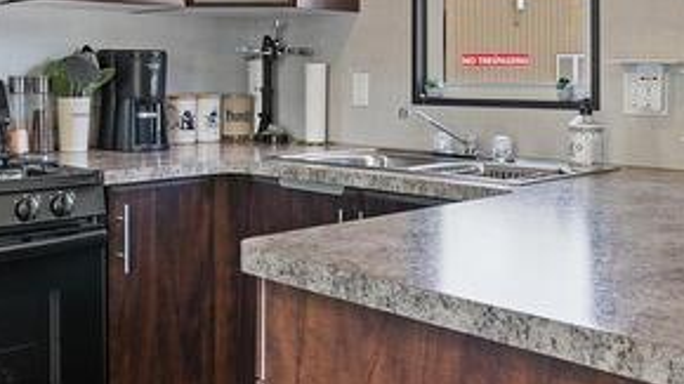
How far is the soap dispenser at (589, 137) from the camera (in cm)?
232.8
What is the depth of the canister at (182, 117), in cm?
305.5
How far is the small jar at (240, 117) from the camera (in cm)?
325.6
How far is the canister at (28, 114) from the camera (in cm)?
272.7
